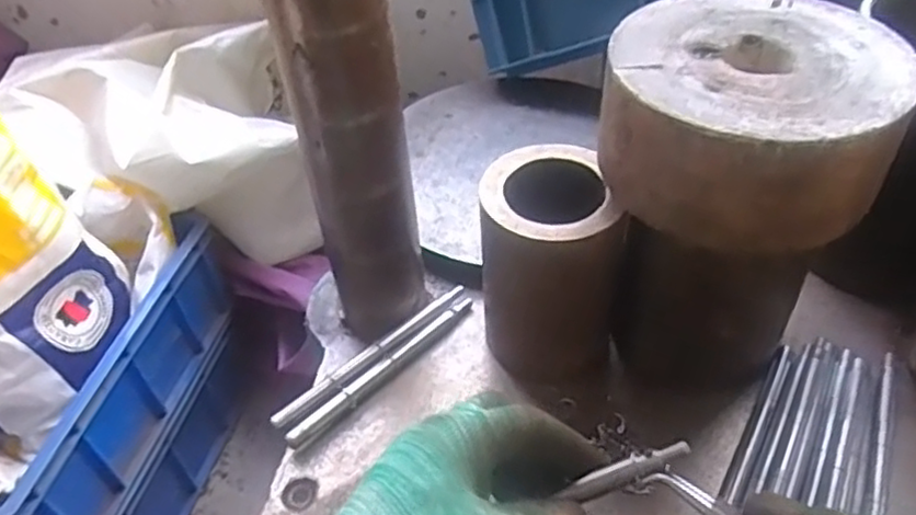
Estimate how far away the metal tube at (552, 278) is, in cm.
47.1
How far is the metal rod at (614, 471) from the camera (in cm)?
33.4
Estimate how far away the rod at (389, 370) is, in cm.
49.8
